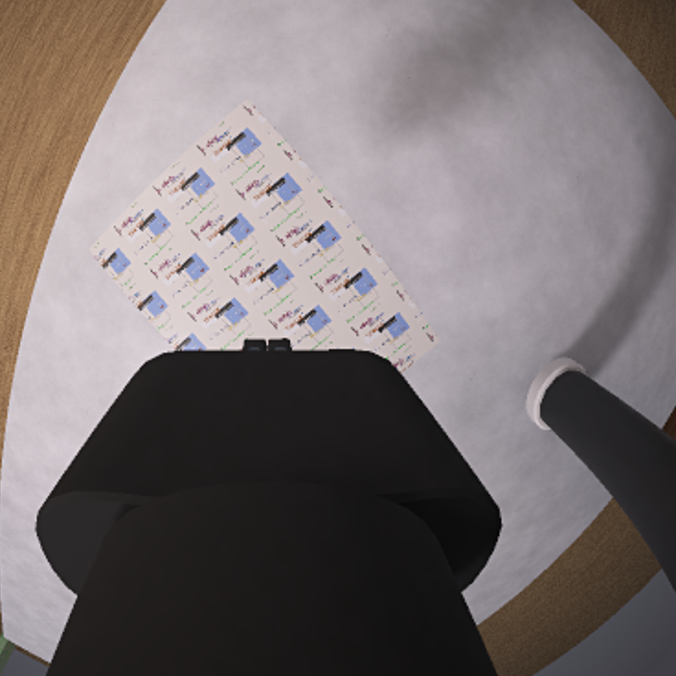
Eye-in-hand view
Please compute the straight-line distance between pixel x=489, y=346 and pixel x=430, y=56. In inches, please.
11.8 inches
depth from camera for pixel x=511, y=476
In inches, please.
18.4 inches
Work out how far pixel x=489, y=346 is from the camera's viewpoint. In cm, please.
39.3 centimetres
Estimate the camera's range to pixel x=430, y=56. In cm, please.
28.8 centimetres
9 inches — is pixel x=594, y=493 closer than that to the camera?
Nope
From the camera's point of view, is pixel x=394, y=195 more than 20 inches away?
Nope
